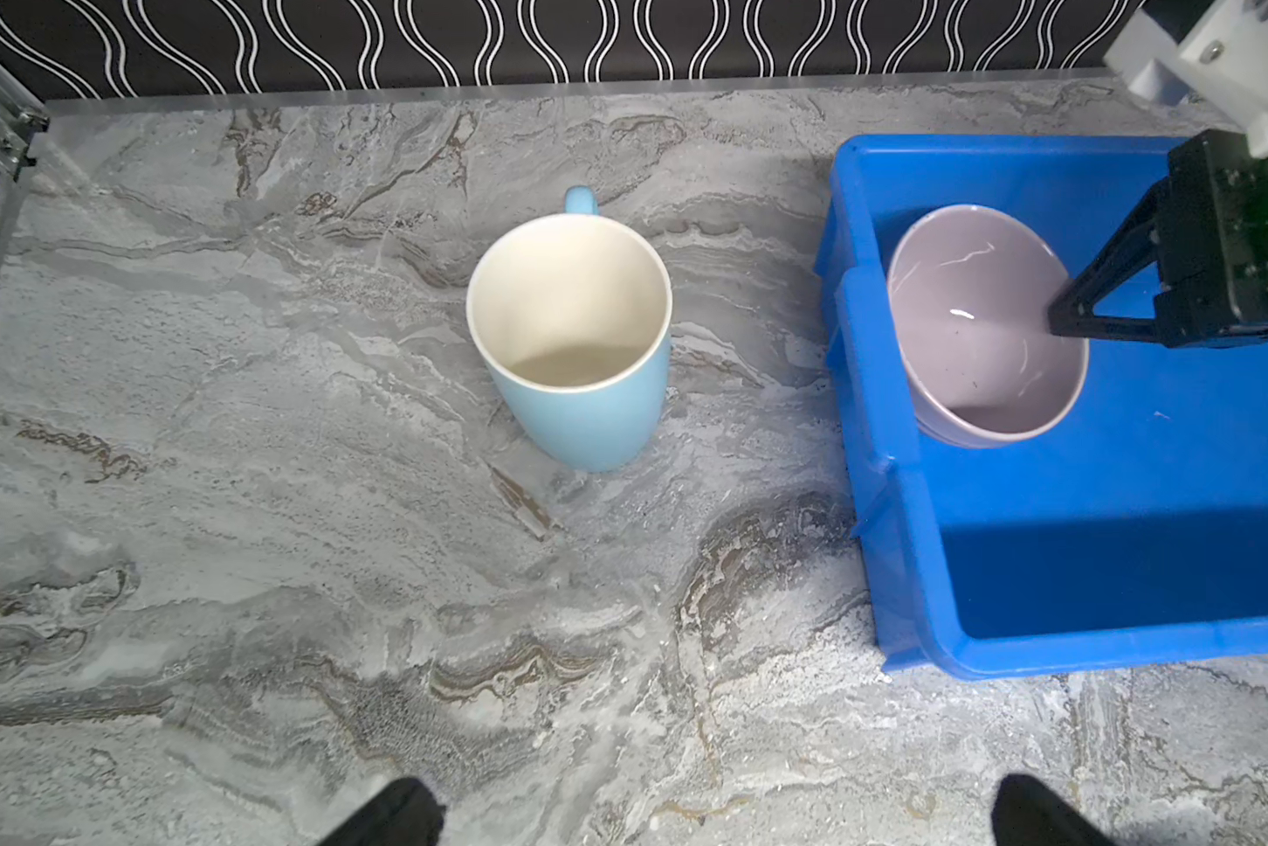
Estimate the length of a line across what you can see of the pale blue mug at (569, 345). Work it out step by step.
Physical size ≈ 8.3 cm
Edge pixels: (501, 393), (668, 278)
Size in the image = √((668 - 501)² + (393 - 278)²) = 203 px
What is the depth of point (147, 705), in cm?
26.6
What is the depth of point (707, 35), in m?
0.45
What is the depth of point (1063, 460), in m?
0.34
